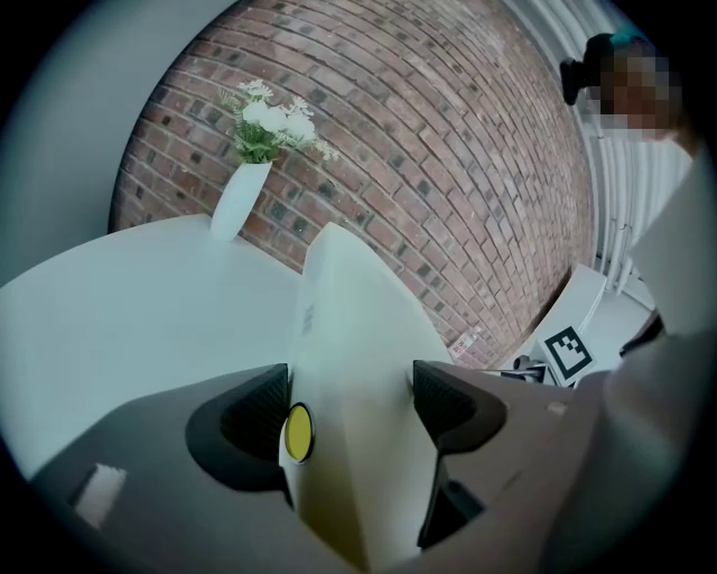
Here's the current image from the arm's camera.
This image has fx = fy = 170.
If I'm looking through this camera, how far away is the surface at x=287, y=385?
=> 78 millimeters.
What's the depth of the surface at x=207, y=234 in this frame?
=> 299 millimeters.
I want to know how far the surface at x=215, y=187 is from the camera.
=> 322 millimeters.
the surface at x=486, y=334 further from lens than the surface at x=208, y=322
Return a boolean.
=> True
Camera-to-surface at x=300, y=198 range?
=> 380 millimeters.
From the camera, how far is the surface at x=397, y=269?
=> 510 millimeters.
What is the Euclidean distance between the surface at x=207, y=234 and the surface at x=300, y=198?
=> 233 millimeters.
